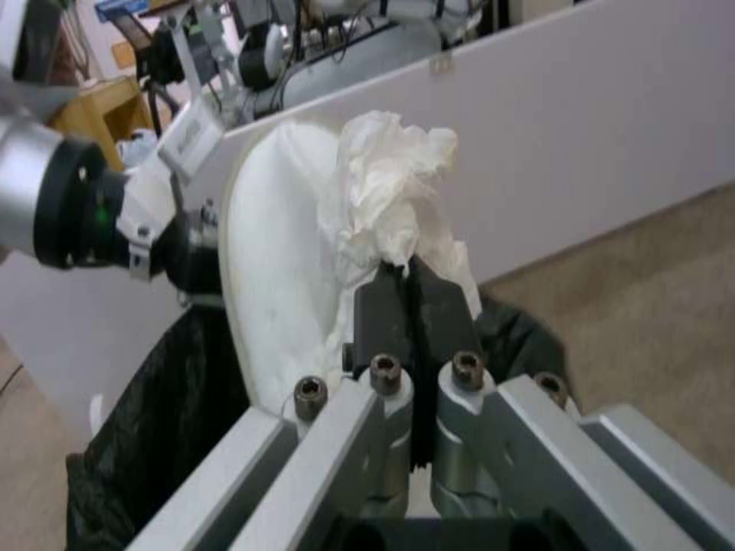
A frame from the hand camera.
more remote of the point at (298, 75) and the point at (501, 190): The point at (298, 75).
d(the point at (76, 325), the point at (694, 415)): 109 cm.
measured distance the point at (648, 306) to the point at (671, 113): 35 cm.
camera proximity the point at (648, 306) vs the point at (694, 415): The point at (694, 415).
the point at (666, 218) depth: 91 cm.
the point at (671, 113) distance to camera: 82 cm.
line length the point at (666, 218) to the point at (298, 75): 102 cm.
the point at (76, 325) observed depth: 72 cm.
